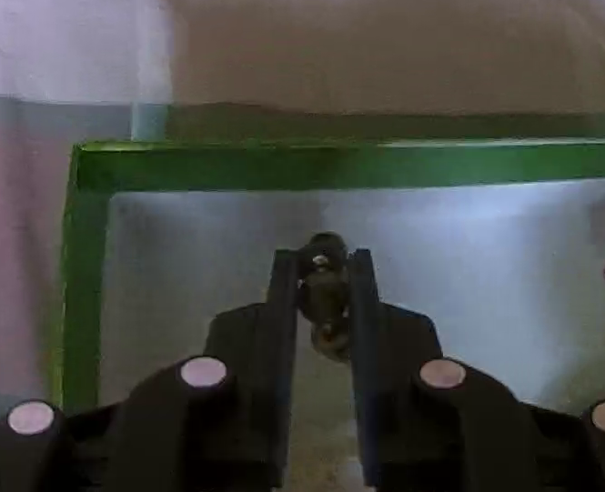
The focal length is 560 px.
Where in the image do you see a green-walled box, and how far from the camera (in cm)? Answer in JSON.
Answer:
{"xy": [411, 161], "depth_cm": 15.4}

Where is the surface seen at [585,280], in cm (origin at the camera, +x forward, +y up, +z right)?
(21.0, -1.9, 11.4)

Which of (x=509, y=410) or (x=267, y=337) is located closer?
(x=509, y=410)

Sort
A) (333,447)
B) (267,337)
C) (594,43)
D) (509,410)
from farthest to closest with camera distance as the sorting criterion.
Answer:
1. (594,43)
2. (333,447)
3. (267,337)
4. (509,410)

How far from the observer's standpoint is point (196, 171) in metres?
0.152

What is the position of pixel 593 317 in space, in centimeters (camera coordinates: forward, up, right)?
(20.7, -3.4, 11.7)

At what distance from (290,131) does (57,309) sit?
0.410 ft

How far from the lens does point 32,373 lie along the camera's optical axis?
0.611ft

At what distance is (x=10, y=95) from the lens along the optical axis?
0.213m

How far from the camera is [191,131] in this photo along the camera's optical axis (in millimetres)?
217

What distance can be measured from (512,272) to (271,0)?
6.24 inches

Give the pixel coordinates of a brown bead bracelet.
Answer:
(327, 311)

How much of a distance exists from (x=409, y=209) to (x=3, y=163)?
0.536 feet

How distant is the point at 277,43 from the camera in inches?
9.09

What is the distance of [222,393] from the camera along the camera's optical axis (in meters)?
0.079

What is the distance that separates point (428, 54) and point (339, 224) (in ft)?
0.305

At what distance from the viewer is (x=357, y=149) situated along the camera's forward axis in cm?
14.5

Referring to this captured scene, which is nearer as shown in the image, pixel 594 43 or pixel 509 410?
pixel 509 410

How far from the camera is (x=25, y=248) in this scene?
197 millimetres
